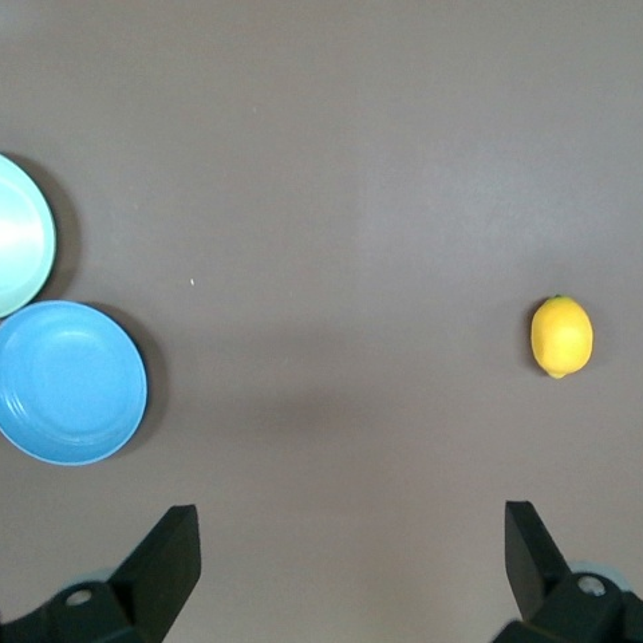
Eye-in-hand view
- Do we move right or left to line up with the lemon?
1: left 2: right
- 2
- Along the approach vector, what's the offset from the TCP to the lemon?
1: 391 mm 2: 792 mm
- 1
